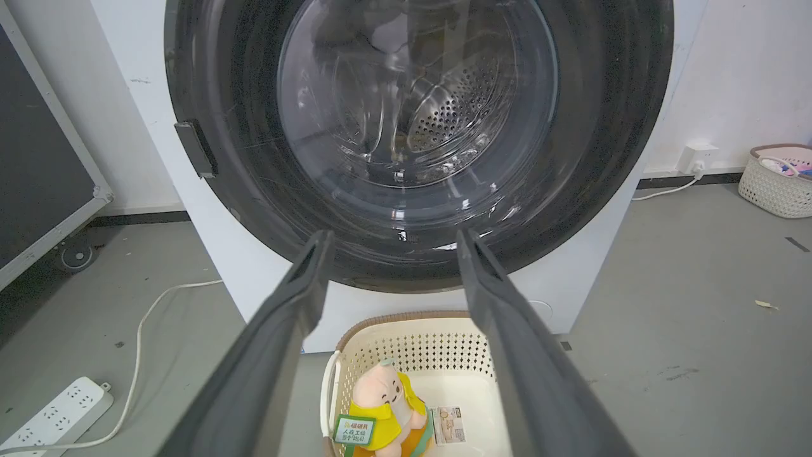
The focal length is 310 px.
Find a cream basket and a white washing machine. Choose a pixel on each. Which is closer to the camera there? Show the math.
Cream basket: at (435, 343), depth ≈ 54.8 cm
White washing machine: at (393, 121), depth ≈ 38.6 cm
Depths: 38.6 < 54.8
Answer: white washing machine
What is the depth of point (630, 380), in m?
0.55
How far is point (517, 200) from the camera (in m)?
0.39
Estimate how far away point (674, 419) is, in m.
0.50
